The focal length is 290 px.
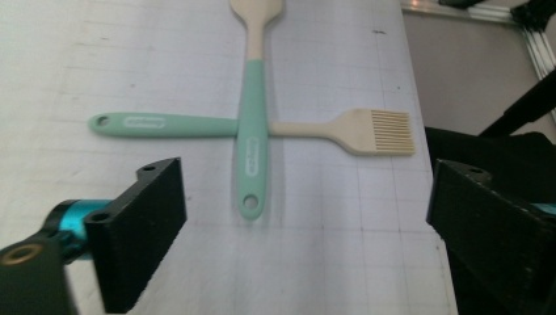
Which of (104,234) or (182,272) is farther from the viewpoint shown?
(182,272)

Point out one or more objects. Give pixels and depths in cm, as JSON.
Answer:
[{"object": "brush", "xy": [354, 130], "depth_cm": 18.4}, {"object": "spatula", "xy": [253, 148], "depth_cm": 16.6}]

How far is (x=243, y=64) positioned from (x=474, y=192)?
164mm

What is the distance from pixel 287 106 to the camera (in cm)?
19.3

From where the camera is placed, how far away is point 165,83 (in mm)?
189

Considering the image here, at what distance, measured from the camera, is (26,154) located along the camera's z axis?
16.4 cm

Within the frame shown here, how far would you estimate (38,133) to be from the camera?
0.17 m

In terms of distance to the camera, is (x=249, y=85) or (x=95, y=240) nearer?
(x=95, y=240)

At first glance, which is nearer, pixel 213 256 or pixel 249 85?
pixel 213 256

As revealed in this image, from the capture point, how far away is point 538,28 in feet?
3.62

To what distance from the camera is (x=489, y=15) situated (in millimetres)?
1149

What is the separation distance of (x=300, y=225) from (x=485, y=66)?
4.051 feet

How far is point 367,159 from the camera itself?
0.606 feet

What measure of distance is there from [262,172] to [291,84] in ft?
0.24

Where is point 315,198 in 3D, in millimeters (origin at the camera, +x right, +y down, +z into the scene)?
(22, 25, 172)

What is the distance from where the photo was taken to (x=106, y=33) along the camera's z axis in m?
0.20

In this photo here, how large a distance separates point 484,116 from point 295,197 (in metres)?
1.09

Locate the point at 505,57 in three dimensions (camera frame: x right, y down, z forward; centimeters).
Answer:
(86.9, -38.3, 108.1)
